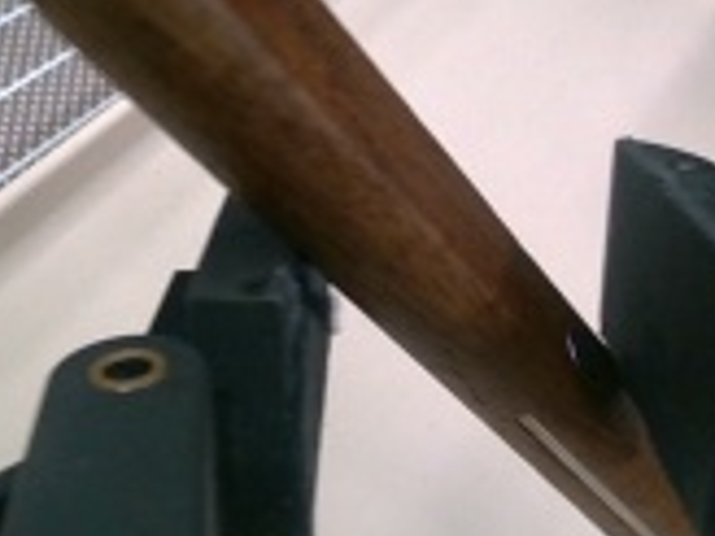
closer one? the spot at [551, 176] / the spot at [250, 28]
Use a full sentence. Depth-wise, of the spot at [551, 176] and the spot at [250, 28], the nearer is the spot at [250, 28].
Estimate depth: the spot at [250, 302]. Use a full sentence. The range from the camera to the spot at [250, 302] is 7.5 centimetres.
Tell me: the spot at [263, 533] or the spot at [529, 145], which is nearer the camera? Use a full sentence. In the comparison between the spot at [263, 533] and the spot at [529, 145], the closer to the camera is the spot at [263, 533].
